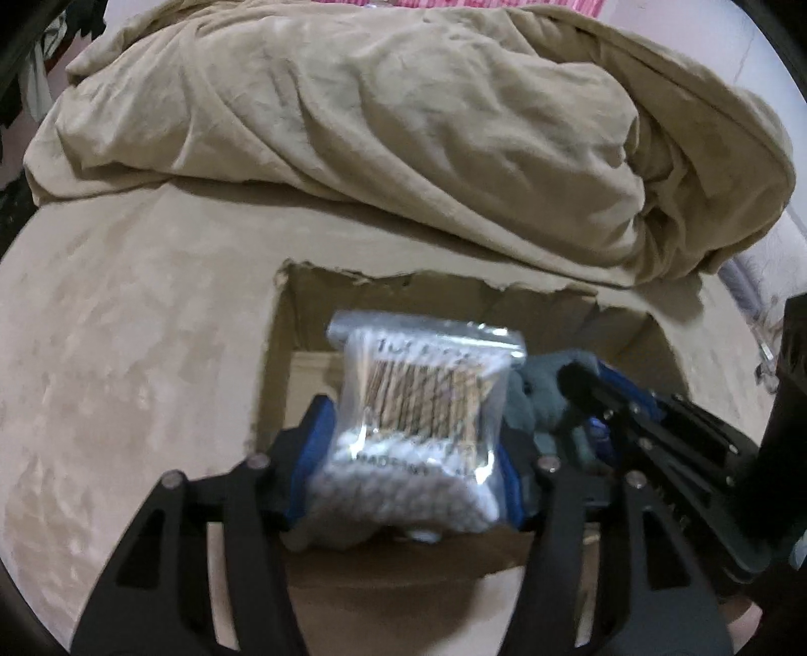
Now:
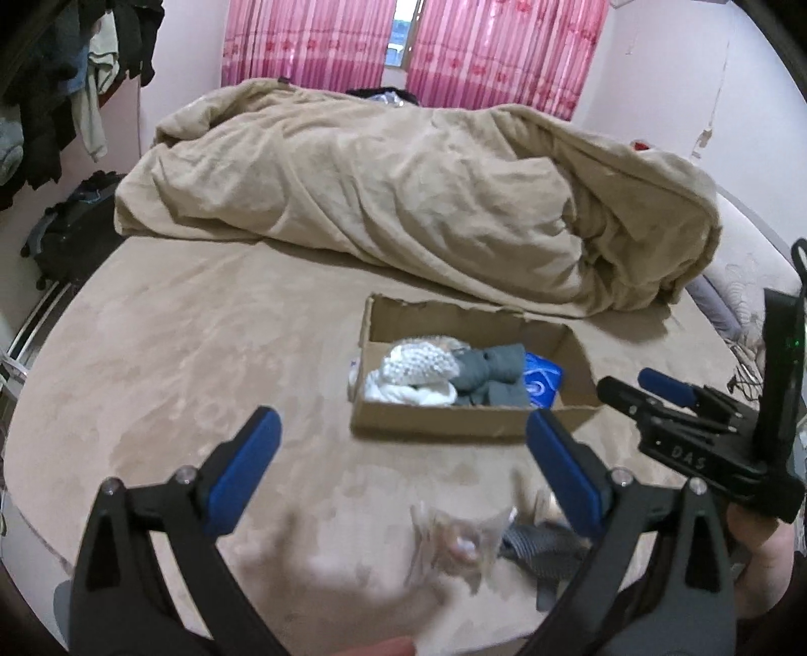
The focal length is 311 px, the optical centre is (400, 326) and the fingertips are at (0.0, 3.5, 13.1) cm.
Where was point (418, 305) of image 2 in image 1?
[393, 281]
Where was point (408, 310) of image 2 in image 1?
[372, 291]
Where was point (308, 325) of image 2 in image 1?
[206, 316]
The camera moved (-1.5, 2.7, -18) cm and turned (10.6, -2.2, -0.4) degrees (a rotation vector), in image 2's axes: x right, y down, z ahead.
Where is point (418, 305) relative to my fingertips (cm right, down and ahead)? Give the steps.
Same point in image 1: (393, 281)
Lens distortion: small
Corrected for the turn = (393, 281) rotated by (-10.6, 2.2, 0.4) degrees = (405, 339)
Parallax in y = 339 − 305 = 34 px
Pixels from centre = 339 − 326 = 13 px
Depth = (focal length × move down − pixels from centre × move ahead) / parallax = (311 × 2.7 − 13 × (-18)) / 34 = (839.7 − (-234)) / 34 = 1073.7 / 34 = 31.6 cm
Right of the camera = (x − centre x) × depth / focal length = (418 − 400) × 31.6 / 311 = 1.8 cm
Down from the camera = (y − centre y) × depth / focal length = (305 − 326) × 31.6 / 311 = -2.1 cm
Offset = (right, down, depth) − fingertips = (1.8, -2.1, 31.6) − (0.0, 3.5, 13.1) = (1.8, -5.6, 18.5) cm
Between the fingers? no
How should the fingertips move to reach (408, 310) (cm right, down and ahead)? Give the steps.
Same point in image 1: (372, 291)
Lens distortion: small
Corrected for the turn = (372, 291) rotated by (-10.6, 2.2, 0.4) degrees = (384, 349)
Parallax in y = 349 − 310 = 39 px
Pixels from centre = 349 − 326 = 23 px
Depth = (focal length × move down − pixels from centre × move ahead) / parallax = (311 × 2.7 − 23 × (-18)) / 39 = (839.7 − (-414)) / 39 = 1253.7 / 39 = 32.1 cm
Right of the camera = (x − centre x) × depth / focal length = (408 − 400) × 32.1 / 311 = 0.8 cm
Down from the camera = (y − centre y) × depth / focal length = (310 − 326) × 32.1 / 311 = -1.7 cm
Offset = (right, down, depth) − fingertips = (0.8, -1.7, 32.1) − (0.0, 3.5, 13.1) = (0.8, -5.2, 19.0) cm
Between the fingers? no
